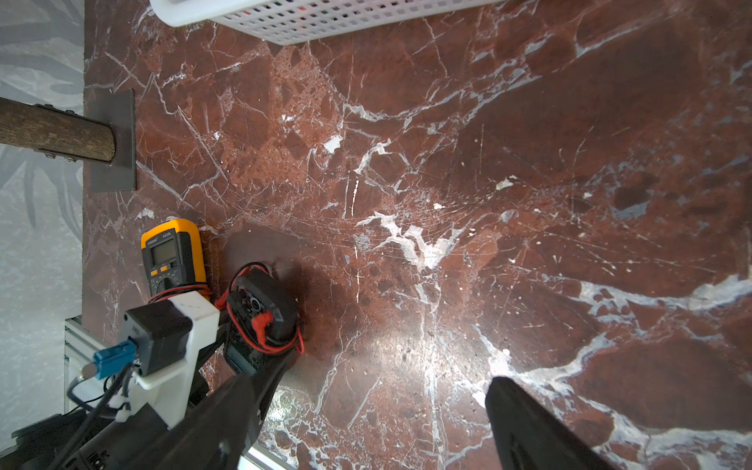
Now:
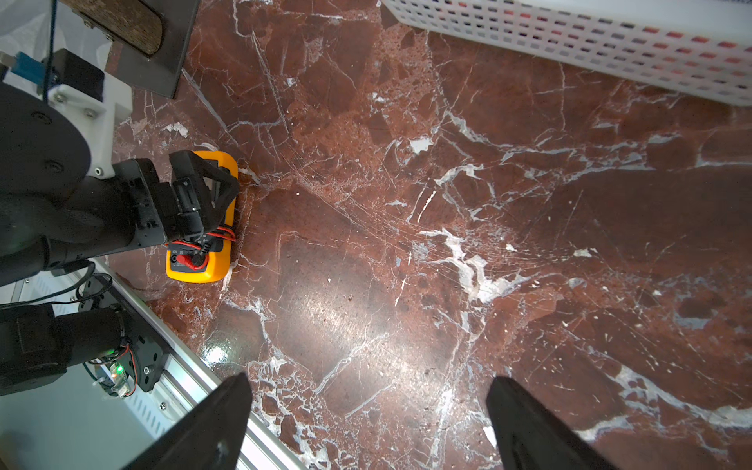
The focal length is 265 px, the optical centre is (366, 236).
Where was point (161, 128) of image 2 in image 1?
[134, 218]
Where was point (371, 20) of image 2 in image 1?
[262, 54]
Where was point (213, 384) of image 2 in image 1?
hidden
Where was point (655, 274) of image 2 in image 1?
[578, 177]
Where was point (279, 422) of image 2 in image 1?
[294, 453]
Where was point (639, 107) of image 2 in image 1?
[506, 25]
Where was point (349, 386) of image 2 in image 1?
[342, 396]
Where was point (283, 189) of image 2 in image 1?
[237, 232]
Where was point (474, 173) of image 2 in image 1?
[384, 150]
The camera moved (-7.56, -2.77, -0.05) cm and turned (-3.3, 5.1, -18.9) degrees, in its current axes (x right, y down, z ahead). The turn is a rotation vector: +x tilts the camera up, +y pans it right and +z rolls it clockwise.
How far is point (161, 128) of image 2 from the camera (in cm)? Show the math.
In image 1: (134, 218)
Lens distortion: small
Corrected for the turn = (134, 218) rotated by (3.3, -5.1, 18.9) degrees = (109, 114)
Shift in x = 109 - 161 = -52 px
Pixels from centre = 109 - 366 = -257 px
Depth = (focal length * move right - pixels from centre * move ahead) / shift = (265 * (-7.56) - (-257) * (-0.05)) / (-52) = (-2003.4 - 12.85) / (-52) = -2016.25 / (-52) = 38.8 cm
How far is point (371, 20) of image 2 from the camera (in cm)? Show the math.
In image 1: (262, 54)
Lens distortion: small, but non-square pixels can throw off triangulation
Estimated depth: about 27.5 cm
